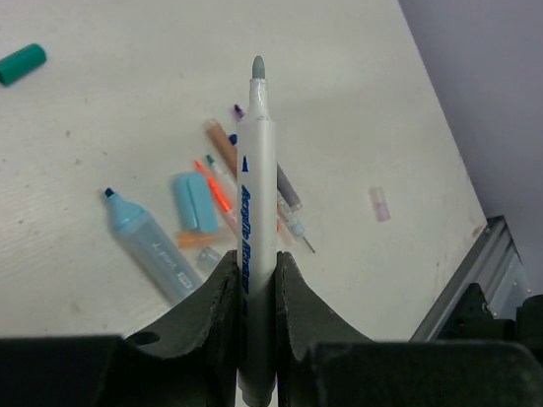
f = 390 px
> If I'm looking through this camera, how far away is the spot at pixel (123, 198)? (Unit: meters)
0.254
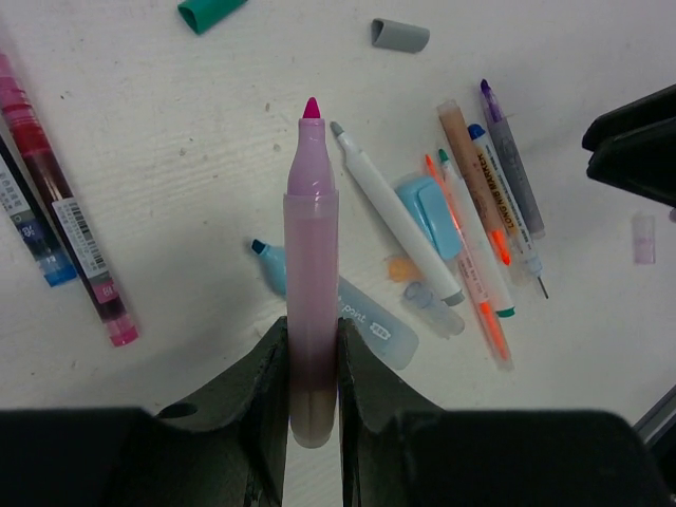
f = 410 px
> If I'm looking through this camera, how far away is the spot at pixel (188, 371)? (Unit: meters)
0.177
